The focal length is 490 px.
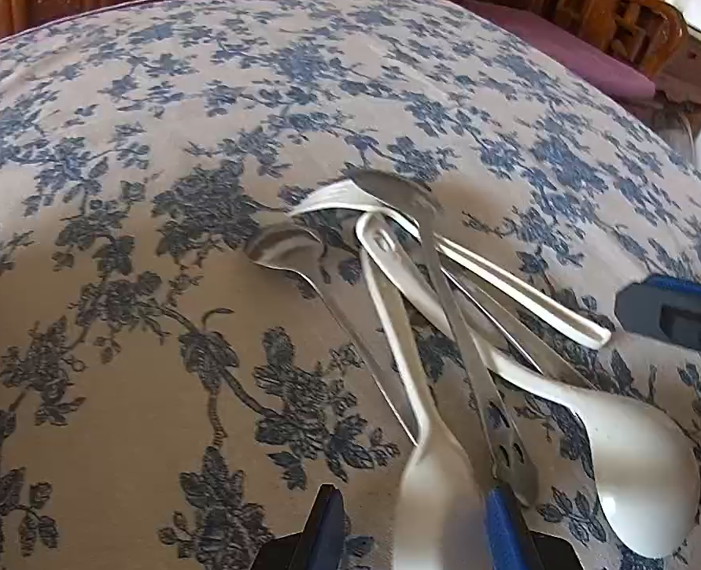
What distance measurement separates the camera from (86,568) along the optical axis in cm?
10.3

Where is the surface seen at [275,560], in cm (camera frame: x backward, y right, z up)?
(-8.1, -1.6, -5.2)

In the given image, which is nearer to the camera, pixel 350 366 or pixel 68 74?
pixel 350 366

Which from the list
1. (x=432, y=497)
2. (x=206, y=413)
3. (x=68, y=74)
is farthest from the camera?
(x=68, y=74)

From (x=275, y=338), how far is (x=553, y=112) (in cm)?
32.0

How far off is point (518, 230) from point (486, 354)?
0.294 ft

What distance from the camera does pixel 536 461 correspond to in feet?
0.467

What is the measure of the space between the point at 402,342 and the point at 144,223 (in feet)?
0.414

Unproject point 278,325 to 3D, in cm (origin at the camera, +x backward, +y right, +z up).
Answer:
(-17.0, -2.6, -1.4)

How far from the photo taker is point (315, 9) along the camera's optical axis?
0.481 meters

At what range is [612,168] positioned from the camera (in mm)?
312

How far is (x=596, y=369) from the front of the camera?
0.573 feet

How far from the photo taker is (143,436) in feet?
0.439

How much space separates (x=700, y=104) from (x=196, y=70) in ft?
5.530

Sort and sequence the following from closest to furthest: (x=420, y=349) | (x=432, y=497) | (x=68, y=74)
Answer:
(x=432, y=497)
(x=420, y=349)
(x=68, y=74)

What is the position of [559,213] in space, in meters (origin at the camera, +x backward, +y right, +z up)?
(-0.249, 0.114, 0.043)

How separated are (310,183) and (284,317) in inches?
3.36

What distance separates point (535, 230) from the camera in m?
0.233

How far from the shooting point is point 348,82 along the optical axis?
0.322m

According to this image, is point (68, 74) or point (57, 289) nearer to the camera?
point (57, 289)

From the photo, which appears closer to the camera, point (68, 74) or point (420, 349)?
point (420, 349)

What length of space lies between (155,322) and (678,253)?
285 mm

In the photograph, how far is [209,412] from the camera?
14.3cm
